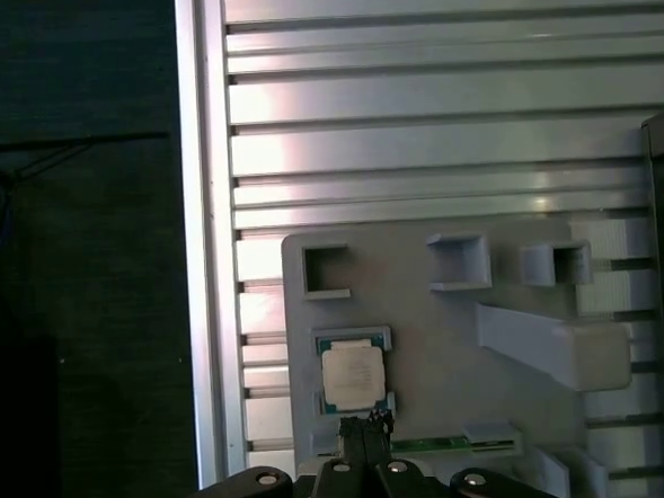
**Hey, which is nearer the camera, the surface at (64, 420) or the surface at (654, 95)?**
the surface at (654, 95)

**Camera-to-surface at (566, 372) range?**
~19.3 centimetres

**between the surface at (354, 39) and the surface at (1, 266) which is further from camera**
the surface at (1, 266)

